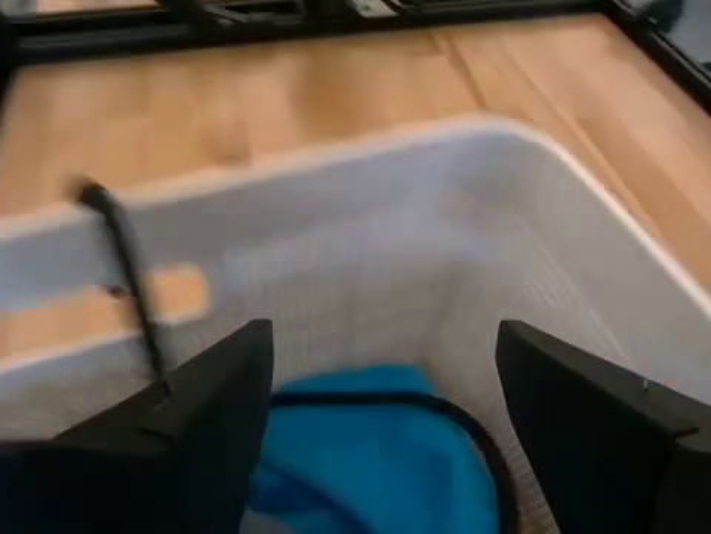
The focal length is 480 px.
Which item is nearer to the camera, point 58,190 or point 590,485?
point 590,485

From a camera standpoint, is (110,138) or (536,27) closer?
(110,138)

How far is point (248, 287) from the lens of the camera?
7.35 inches

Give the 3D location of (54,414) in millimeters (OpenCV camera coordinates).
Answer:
(-124, 61, 195)

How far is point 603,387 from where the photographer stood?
75 millimetres

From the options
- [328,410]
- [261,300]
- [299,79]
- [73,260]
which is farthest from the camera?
[299,79]

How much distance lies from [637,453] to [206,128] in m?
0.469

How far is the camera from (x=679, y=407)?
0.228 ft

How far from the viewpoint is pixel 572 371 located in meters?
0.081

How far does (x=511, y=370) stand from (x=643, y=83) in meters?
0.570

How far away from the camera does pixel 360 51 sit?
1.823 feet

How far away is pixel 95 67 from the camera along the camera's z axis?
0.518 metres

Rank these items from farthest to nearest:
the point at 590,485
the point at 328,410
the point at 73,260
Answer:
the point at 328,410 → the point at 73,260 → the point at 590,485

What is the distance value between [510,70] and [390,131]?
0.580 ft

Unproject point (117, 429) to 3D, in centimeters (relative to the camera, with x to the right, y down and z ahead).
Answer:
(-3.0, 2.1, 6.1)

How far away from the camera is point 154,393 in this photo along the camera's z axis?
7.1 centimetres

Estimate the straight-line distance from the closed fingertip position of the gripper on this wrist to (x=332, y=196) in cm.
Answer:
7.6

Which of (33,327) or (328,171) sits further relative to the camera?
(33,327)

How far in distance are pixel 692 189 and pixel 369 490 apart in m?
0.402

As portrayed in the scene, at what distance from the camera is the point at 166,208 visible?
5.67 inches

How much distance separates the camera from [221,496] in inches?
2.97

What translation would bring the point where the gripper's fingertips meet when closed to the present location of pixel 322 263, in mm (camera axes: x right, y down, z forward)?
(-21, -20, 87)

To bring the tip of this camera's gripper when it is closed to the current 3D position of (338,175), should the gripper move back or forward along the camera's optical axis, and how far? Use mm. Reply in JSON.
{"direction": "forward", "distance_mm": 55}

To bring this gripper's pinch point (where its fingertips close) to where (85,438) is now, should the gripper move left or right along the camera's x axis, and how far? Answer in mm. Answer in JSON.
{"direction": "left", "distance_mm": 40}

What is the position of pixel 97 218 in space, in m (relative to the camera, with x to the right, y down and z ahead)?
(-0.072, -0.014, 0.134)

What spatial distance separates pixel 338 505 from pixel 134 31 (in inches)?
21.11
